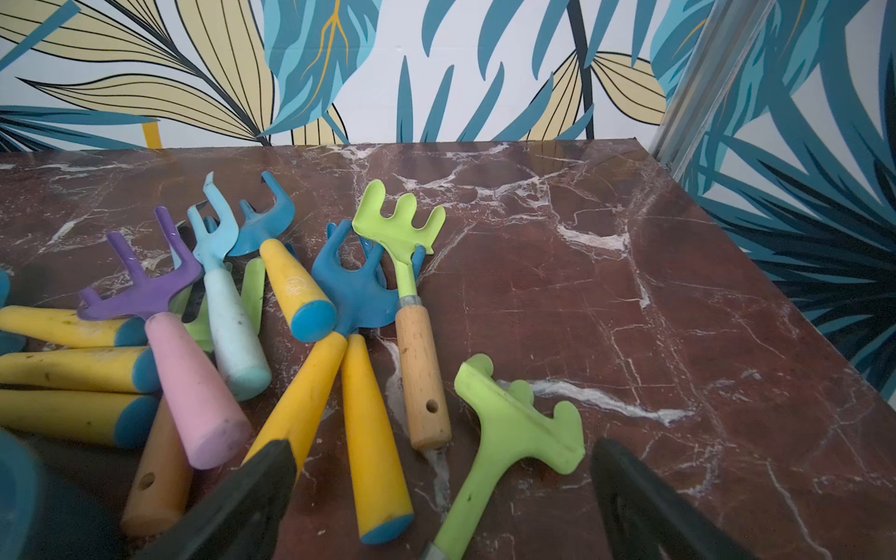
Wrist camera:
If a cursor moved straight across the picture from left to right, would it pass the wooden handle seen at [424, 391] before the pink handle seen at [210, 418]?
No.
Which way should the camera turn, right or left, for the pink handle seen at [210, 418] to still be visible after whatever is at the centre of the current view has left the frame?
Left.
